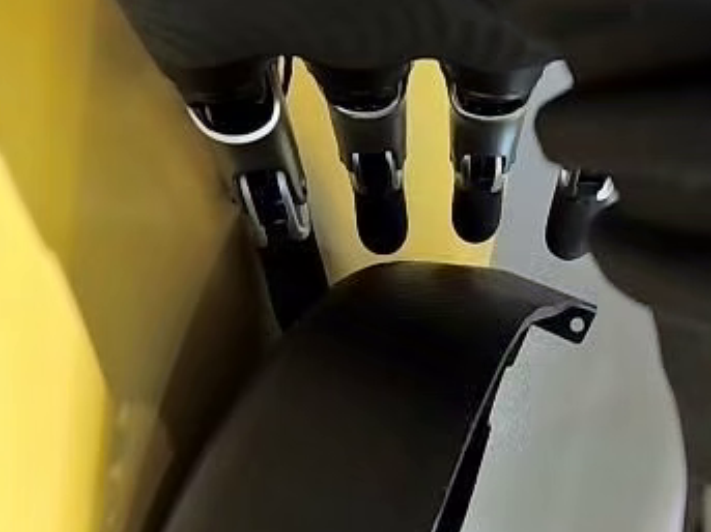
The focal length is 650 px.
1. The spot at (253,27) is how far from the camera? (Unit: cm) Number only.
9.6
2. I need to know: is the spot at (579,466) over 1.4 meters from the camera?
nope
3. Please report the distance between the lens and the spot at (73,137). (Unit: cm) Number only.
12.2
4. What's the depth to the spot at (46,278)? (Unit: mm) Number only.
121
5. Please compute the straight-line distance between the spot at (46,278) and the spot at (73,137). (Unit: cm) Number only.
2.5
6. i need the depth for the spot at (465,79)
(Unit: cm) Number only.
14.7
